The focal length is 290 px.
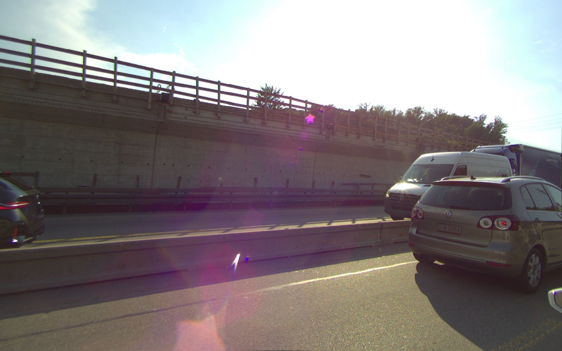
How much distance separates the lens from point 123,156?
13707 mm

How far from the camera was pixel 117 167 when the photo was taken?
1362 centimetres

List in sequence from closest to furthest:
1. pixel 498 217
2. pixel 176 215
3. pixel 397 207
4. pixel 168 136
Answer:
pixel 498 217 < pixel 397 207 < pixel 176 215 < pixel 168 136

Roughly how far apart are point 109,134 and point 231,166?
6.14 meters

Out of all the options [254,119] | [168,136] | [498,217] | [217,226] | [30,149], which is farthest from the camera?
[254,119]

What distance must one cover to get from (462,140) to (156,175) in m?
27.1

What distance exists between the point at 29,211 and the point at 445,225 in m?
5.73

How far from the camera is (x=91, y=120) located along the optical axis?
12.7m

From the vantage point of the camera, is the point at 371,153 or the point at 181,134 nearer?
the point at 181,134

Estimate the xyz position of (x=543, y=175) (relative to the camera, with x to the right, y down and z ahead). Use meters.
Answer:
(18.95, -0.12, 21.00)

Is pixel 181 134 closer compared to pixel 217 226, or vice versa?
pixel 217 226

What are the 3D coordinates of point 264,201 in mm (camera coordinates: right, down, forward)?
(-945, 1181, 14543)

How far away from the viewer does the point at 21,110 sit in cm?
1141

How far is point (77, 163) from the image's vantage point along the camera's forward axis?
1281cm

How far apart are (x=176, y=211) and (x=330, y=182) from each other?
34.0 ft

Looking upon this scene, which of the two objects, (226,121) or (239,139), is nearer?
(226,121)

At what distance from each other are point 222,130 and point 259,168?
3.37 meters

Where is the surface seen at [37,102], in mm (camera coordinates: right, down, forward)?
(-9551, -2816, 11184)

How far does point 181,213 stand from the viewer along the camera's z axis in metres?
10.4

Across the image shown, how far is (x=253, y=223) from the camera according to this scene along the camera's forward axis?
28.3ft

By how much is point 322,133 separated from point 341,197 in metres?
4.20

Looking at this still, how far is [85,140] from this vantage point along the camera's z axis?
1292 centimetres

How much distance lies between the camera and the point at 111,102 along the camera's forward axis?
12458 mm
